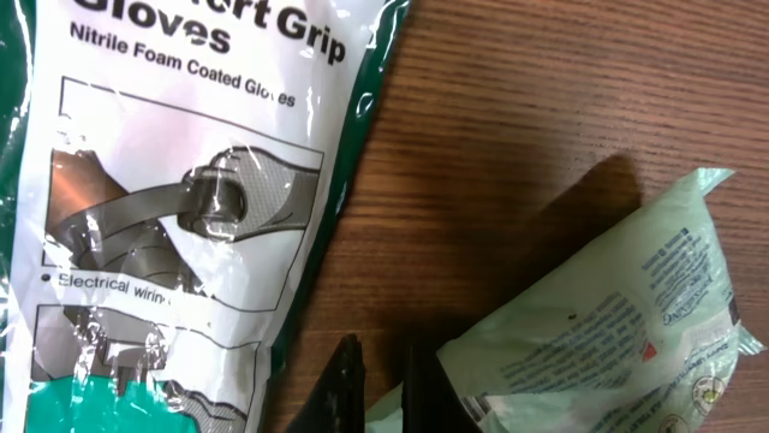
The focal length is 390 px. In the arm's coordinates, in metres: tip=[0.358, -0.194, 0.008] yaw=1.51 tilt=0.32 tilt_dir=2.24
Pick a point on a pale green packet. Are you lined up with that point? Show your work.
Pale green packet: at (602, 356)
Where the gripper would land: (366, 317)
Error right in the picture ≈ 0.059 m
Error up in the picture ≈ -0.005 m
Picture right, in the arm's axes = (cos(yaw), sin(yaw)) = (cos(1.51), sin(1.51)) = (0.061, 0.998)
Picture up, in the arm's axes = (-sin(yaw), cos(yaw)) = (-0.998, 0.061)
Move = error right × picture right + error up × picture up = 0.059 × (0.061, 0.998) + (-0.005) × (-0.998, 0.061) = (0.009, 0.059) m
New position = tip + move = (0.358, -0.194) + (0.009, 0.059) = (0.367, -0.135) m
Length of the move = √(0.009² + 0.059²) = 0.060 m
Lined up (within 0.02 m)? 0.060 ≥ 0.02, so no
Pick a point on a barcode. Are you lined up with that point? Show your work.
Barcode: at (476, 404)
Where the gripper would land: (366, 317)
Error right in the picture ≈ 0.026 m
Error up in the picture ≈ -0.017 m
Picture right, in the arm's axes = (cos(yaw), sin(yaw)) = (cos(1.51), sin(1.51)) = (0.061, 0.998)
Picture up, in the arm's axes = (-sin(yaw), cos(yaw)) = (-0.998, 0.061)
Move = error right × picture right + error up × picture up = 0.026 × (0.061, 0.998) + (-0.017) × (-0.998, 0.061) = (0.019, 0.025) m
New position = tip + move = (0.358, -0.194) + (0.019, 0.025) = (0.377, -0.169) m
Length of the move = √(0.019² + 0.025²) = 0.031 m
Lined up (within 0.02 m)? 0.031 ≥ 0.02, so no
